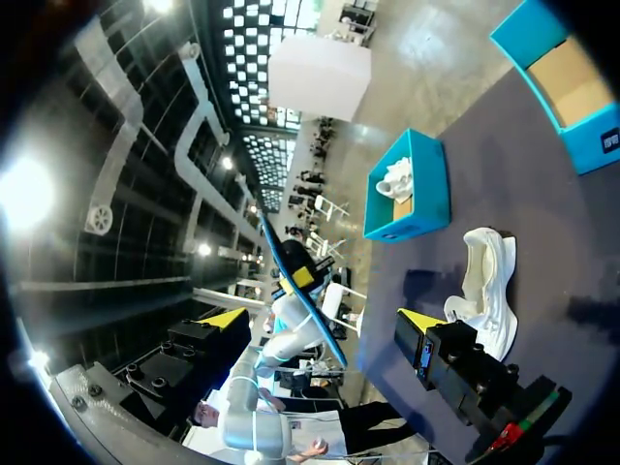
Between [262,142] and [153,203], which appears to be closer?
[153,203]

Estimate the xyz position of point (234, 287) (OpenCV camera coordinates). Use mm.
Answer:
(-3389, 1868, 7127)

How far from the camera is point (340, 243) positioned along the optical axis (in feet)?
15.543

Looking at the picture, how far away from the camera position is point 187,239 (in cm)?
559.1

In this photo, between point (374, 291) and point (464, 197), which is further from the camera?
point (374, 291)

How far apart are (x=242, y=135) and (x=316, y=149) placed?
303.0 cm

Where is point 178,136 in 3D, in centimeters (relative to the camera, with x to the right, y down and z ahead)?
(-415.5, -293.5, 420.7)

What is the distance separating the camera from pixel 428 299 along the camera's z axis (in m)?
0.545

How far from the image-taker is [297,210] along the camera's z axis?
7409 mm

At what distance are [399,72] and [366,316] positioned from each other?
12.434 ft

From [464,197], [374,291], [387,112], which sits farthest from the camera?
[387,112]

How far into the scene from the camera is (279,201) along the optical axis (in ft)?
25.783

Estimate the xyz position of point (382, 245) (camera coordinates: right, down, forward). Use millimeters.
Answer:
(282, 35, 955)

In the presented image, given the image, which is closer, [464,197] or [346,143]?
[464,197]

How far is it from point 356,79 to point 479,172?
5.489 m

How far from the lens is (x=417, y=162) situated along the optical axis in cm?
51.5

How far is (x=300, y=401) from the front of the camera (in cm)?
240.1

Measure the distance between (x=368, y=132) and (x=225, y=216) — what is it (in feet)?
20.256

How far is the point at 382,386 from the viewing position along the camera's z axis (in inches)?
25.40

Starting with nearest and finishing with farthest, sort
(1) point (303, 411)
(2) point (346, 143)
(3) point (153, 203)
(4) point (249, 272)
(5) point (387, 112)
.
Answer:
(1) point (303, 411), (5) point (387, 112), (3) point (153, 203), (2) point (346, 143), (4) point (249, 272)

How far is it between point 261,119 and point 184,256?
5590 millimetres

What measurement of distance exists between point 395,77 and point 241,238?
744.9 centimetres

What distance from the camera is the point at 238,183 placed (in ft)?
24.785
